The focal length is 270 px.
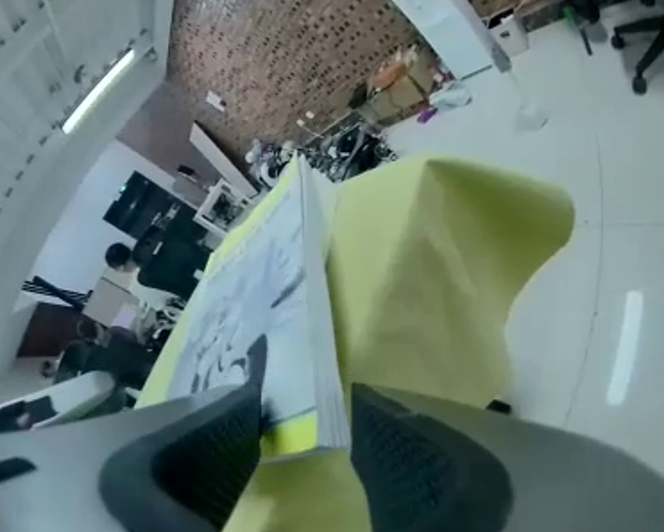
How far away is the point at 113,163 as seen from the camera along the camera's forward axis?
236.00 inches

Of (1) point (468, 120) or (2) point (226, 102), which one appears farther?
(2) point (226, 102)

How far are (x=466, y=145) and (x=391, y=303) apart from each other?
147.6cm

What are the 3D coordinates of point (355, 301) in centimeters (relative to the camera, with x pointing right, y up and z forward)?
(1.6, -2.5, 18.9)

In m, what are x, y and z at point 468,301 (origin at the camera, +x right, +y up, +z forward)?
(0.125, -0.033, 0.239)

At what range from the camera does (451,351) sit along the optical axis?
0.225 m

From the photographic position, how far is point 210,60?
2.672 m

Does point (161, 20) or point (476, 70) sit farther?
point (161, 20)

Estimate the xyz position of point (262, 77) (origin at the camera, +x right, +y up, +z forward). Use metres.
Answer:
(-0.772, 2.193, 2.703)

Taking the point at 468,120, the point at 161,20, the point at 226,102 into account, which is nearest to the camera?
the point at 468,120

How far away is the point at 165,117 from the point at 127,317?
424.8cm

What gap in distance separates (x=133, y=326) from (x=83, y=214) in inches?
244.63

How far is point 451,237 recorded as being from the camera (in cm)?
23.4

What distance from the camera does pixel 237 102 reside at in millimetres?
3268

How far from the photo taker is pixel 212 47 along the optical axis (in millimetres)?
2474

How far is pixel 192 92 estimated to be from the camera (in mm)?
3376

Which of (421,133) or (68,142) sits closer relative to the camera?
(421,133)

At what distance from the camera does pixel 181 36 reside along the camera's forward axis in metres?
2.416

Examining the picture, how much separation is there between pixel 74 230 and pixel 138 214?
197.0cm

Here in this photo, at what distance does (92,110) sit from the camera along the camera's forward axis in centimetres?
251.8

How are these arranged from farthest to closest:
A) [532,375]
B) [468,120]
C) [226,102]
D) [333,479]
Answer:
[226,102]
[468,120]
[532,375]
[333,479]

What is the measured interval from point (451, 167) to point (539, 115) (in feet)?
3.983

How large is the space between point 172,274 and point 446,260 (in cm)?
198.8
